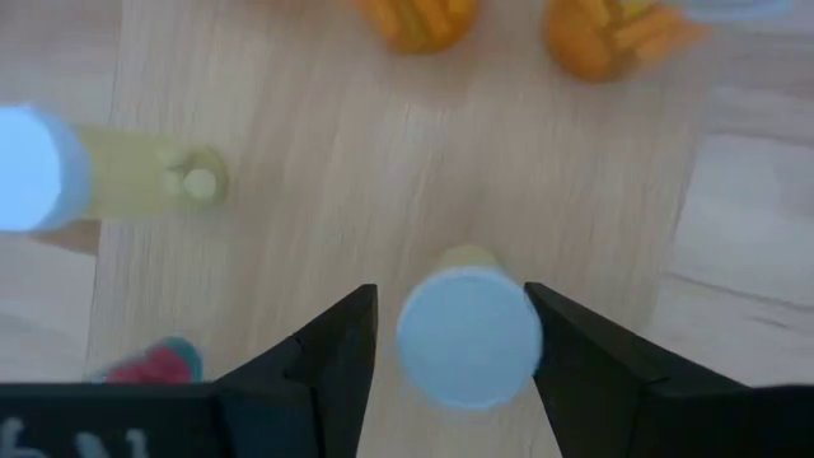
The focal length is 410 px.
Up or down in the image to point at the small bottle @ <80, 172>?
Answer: up
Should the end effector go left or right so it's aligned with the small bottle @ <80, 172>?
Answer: left
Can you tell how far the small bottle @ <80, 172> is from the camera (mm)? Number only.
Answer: 88
